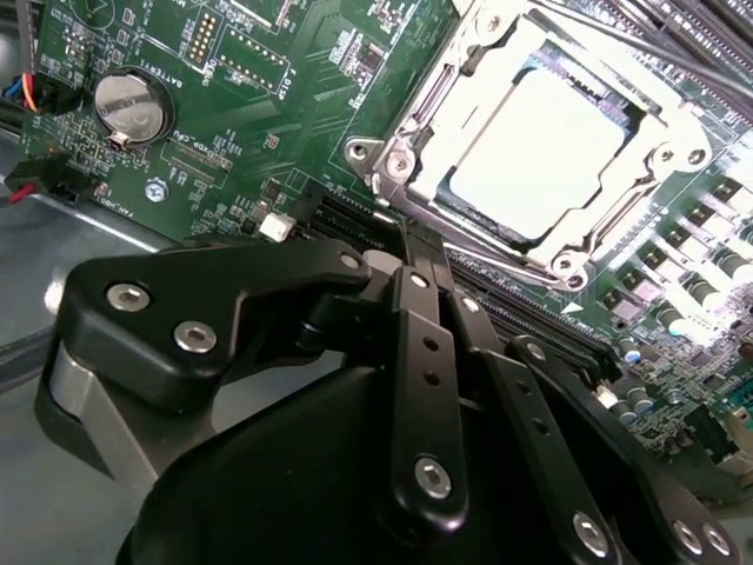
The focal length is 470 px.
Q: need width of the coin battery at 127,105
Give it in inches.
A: ~0.9 inches
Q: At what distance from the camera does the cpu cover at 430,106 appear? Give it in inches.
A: ~5.4 inches
